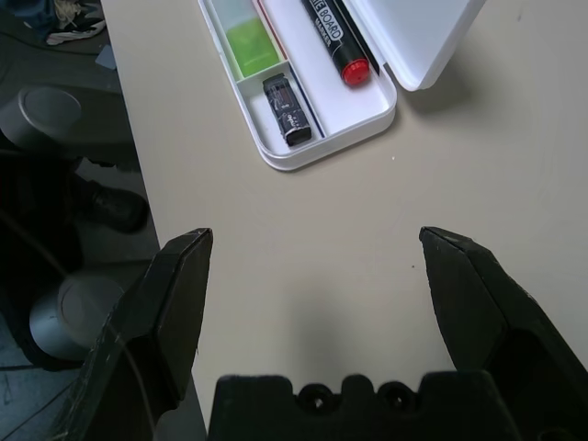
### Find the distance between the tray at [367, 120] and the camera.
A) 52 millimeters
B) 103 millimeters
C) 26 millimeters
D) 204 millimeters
D

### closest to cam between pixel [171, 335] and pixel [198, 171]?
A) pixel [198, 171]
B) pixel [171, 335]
B

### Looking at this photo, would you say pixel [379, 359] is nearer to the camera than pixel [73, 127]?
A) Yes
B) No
A

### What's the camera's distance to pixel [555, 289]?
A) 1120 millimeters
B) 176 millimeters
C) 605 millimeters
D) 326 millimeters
B

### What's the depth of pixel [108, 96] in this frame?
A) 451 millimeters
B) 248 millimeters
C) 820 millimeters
A

